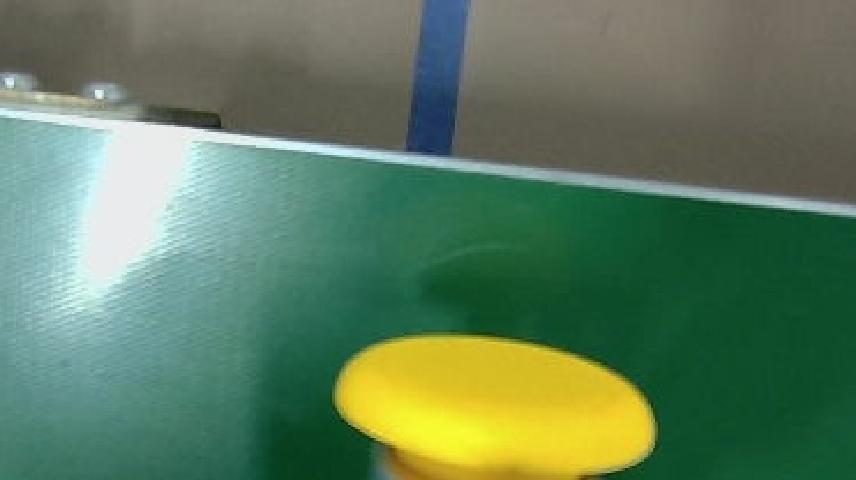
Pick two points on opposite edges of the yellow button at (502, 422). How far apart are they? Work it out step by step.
Actual size: about 4.2 cm
Edges: (334, 394), (651, 447)
Apparent size = sqrt((651 - 334)^2 + (447 - 394)^2) = 321 px
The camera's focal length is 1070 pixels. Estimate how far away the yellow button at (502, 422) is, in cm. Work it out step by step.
Depth = focal length * actual size / apparent size = 1070 * 4.2 / 321 = 14.0 cm
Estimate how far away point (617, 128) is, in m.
0.234
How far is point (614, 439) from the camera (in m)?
0.138
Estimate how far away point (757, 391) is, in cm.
17.5
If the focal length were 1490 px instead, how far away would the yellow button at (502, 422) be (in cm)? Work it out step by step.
Depth = focal length * actual size / apparent size = 1490 * 4.2 / 321 = 19.5 cm
